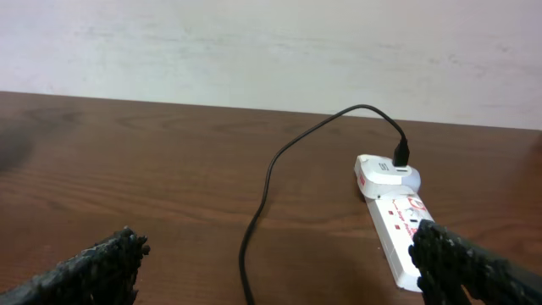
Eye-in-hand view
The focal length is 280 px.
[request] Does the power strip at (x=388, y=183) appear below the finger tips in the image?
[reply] No.
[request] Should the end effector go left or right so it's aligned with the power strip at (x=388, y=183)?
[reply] Right, as far as I can tell.
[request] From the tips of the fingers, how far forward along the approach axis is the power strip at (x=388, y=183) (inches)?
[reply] 8.0 inches along the approach axis.
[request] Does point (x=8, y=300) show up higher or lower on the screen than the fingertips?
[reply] Point (x=8, y=300) is lower in the picture.
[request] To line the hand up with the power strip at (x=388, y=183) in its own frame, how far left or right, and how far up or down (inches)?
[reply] Shift 5.4 inches right and 3.8 inches down.
